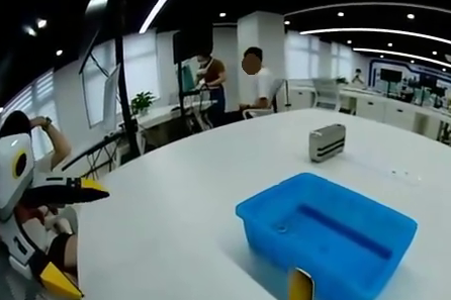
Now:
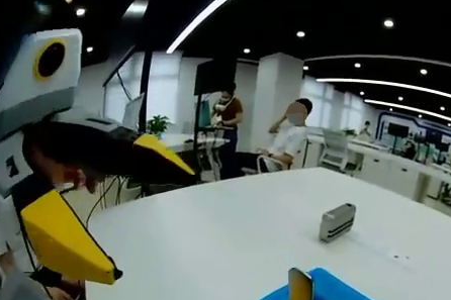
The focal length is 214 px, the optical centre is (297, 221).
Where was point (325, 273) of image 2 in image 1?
[312, 176]
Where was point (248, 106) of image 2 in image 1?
[231, 66]
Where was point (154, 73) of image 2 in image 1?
[130, 54]
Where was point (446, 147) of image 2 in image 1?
[442, 92]
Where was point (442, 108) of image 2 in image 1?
[434, 53]
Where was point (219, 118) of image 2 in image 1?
[203, 81]
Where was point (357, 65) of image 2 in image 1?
[340, 14]
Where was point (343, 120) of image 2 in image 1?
[332, 70]
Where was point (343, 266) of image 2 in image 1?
[336, 180]
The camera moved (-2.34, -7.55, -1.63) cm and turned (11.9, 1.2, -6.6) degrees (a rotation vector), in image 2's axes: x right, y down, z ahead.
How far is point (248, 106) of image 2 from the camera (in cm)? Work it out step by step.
Match in image 1: (231, 66)
Lens distortion: too large to triangulate
Depth by eye ~ 395.4 cm
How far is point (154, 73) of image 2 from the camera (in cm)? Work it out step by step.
Match in image 1: (130, 54)
Lens distortion: too large to triangulate
Depth by eye ~ 257.3 cm
